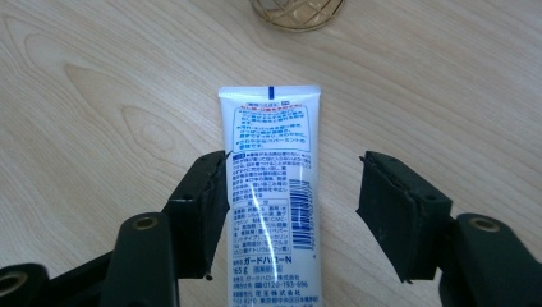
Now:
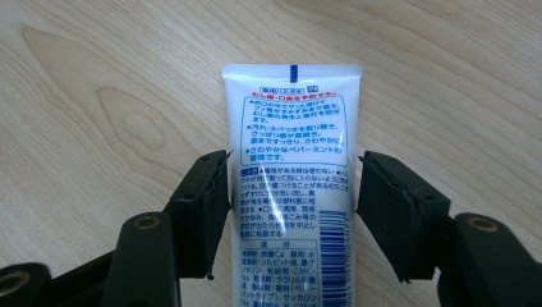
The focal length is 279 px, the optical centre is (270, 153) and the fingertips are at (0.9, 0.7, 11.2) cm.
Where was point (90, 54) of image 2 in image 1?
[117, 83]
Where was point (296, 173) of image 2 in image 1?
[272, 155]
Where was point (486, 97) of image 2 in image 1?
[413, 108]
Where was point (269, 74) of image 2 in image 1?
[253, 93]
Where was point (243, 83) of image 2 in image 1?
[234, 100]
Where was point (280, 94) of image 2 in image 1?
[261, 106]
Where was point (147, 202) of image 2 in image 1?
[159, 191]
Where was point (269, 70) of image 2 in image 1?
[252, 91]
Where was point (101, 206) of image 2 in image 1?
[121, 195]
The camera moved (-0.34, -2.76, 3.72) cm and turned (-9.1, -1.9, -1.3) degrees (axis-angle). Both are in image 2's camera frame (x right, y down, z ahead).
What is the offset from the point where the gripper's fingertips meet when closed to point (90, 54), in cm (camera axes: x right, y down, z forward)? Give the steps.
Match in image 1: (117, 83)
Lens distortion: small
With the camera's turn undone = (117, 83) rotated by (9.1, 1.9, 1.3) degrees = (123, 32)
Shift in x = 123 − 90 = 33 px
Pixels from centre = 123 − 270 = -147 px
Depth = (focal length × move right − pixels from centre × move ahead) / shift = (279 × (-0.34) − (-147) × 3.72) / 33 = (-94.86 − (-546.84)) / 33 = 451.98 / 33 = 13.7 cm
Right of the camera ≈ -9.0 cm
Down from the camera ≈ -4.9 cm
From the fingertips = (right, down, depth) − fingertips = (-9.0, -4.9, 13.7) − (0.9, 0.7, 11.2) = (-9.9, -5.6, 2.5) cm
Between the fingers? no
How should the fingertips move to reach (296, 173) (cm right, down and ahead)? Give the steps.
Match in image 1: (272, 155)
Lens distortion: small
With the camera's turn undone = (272, 155) rotated by (9.1, 1.9, 1.3) degrees = (282, 110)
Shift in y = 110 − 173 = -63 px
Pixels from centre = 110 − 153 = -43 px
Depth = (focal length × move down − pixels from centre × move ahead) / shift = (279 × (-2.76) − (-43) × 3.72) / (-63) = (-770.04 − (-159.96)) / (-63) = -610.08 / (-63) = 9.7 cm
Right of the camera = (x − centre x) × depth / focal length = (296 − 270) × 9.7 / 279 = 0.9 cm
Down from the camera = (y − centre y) × depth / focal length = (173 − 153) × 9.7 / 279 = 0.7 cm
From the fingertips = (right, down, depth) − fingertips = (0.9, 0.7, 9.7) − (0.9, 0.7, 11.2) = (0.0, 0.0, -1.5) cm
Between the fingers? yes
